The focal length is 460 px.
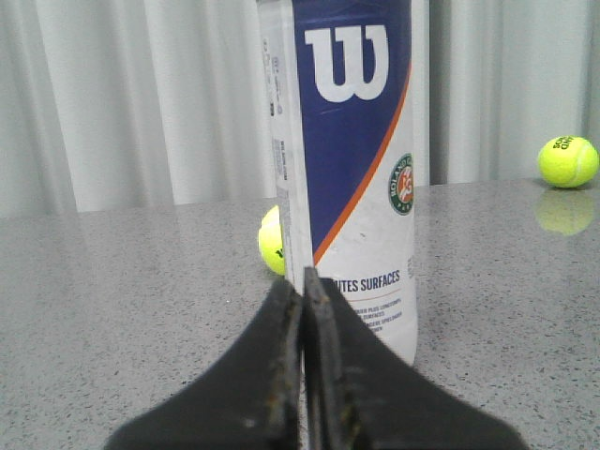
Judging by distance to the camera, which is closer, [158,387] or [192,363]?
[158,387]

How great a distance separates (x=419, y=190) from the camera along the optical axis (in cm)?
65.0

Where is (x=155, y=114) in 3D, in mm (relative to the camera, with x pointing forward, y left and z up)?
(654, 206, 127)

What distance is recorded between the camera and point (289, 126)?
0.705 feet

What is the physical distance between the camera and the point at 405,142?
8.67 inches

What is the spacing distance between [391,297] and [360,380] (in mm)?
170

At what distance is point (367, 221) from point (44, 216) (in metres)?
0.633

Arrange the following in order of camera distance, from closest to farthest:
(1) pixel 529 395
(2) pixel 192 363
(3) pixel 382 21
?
(3) pixel 382 21 → (1) pixel 529 395 → (2) pixel 192 363

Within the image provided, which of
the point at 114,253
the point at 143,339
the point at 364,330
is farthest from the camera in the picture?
the point at 114,253

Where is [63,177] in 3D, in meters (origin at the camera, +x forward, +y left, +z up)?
(0.675, 0.346, 0.039)

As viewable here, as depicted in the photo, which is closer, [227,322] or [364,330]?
[364,330]

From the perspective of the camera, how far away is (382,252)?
226 mm

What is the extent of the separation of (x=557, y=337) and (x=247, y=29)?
0.514 metres

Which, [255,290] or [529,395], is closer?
[529,395]

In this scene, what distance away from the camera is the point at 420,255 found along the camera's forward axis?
0.429 m

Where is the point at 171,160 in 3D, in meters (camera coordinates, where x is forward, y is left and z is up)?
(0.663, 0.187, 0.063)

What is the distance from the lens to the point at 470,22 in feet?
2.015

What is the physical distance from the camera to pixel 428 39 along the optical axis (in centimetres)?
63.0

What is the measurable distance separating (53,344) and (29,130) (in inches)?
17.59

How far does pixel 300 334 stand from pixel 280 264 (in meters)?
0.273

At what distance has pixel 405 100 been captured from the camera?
0.705 ft

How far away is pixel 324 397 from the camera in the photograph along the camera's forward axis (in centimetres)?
8.6

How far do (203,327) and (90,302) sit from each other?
4.86 inches
